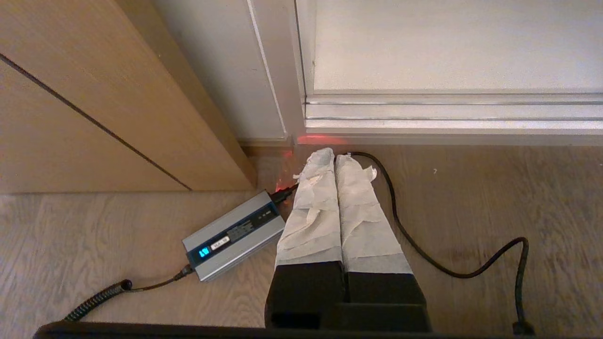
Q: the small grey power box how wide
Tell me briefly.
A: Probably around 10.5cm.
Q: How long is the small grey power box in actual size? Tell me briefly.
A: close to 22.0cm
